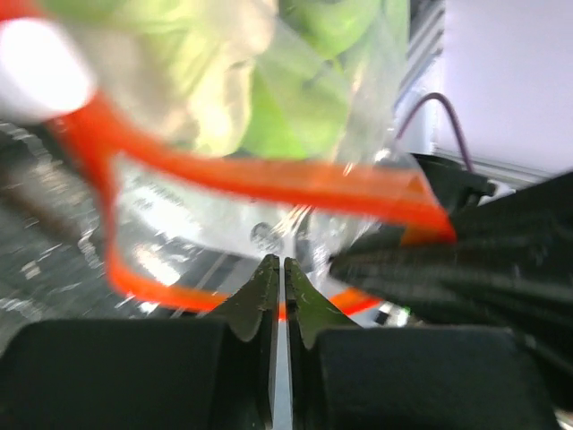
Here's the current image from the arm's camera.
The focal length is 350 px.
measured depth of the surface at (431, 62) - 53.2 centimetres
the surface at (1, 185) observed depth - 15.8 centimetres
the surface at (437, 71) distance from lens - 56.2 centimetres
